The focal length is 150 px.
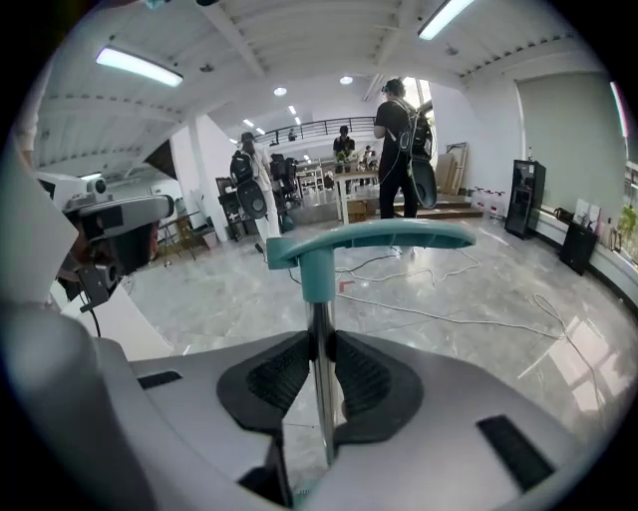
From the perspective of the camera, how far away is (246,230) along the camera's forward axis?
9.681 feet

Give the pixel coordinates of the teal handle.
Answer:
(369, 238)

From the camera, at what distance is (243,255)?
6.391 ft

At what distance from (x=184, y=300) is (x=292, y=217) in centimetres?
220.4

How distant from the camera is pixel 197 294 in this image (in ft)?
4.136

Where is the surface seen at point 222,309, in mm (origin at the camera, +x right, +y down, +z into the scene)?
(-776, 416, 1028)

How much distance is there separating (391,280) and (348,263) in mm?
420

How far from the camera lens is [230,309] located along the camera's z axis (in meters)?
1.022

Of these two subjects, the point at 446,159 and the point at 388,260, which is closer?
the point at 388,260

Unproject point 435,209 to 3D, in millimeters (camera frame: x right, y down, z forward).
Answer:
(2093, -883, 2329)

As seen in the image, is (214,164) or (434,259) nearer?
(434,259)

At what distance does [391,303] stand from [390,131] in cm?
150.4

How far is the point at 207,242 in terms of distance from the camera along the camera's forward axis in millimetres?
2603

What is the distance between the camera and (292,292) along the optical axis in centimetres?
111.5

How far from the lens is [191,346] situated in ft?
2.374

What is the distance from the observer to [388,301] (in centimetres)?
88.6

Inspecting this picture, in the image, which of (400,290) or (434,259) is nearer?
(400,290)

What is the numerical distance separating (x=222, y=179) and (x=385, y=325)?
3.992m
